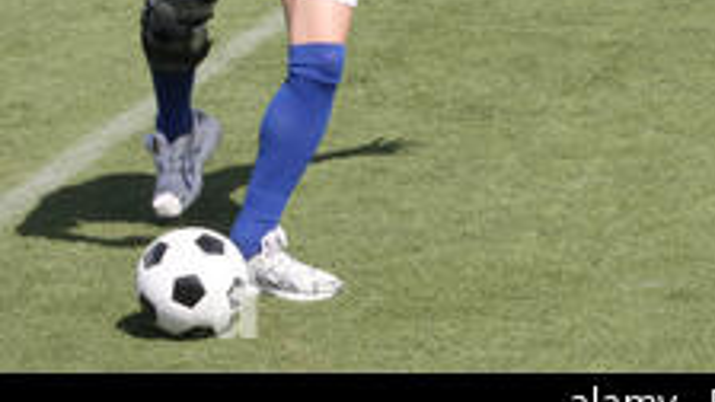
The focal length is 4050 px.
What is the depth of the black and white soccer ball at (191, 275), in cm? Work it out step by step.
Endpoints: (134, 282), (248, 282)
Actual size ≈ 27.7 cm
Size in the image = 248 − 134 = 114 px
Depth = focal length × actual size ÷ size in the image = 4050 × 27.7 ÷ 114 = 984.1 cm
